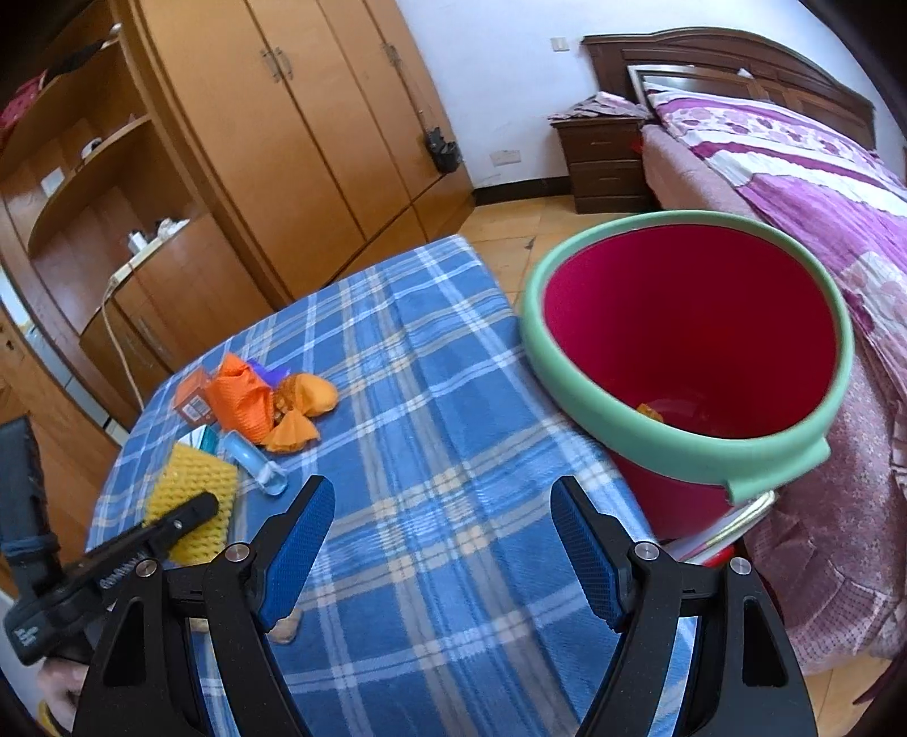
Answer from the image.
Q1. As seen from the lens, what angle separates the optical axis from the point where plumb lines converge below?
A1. 49 degrees

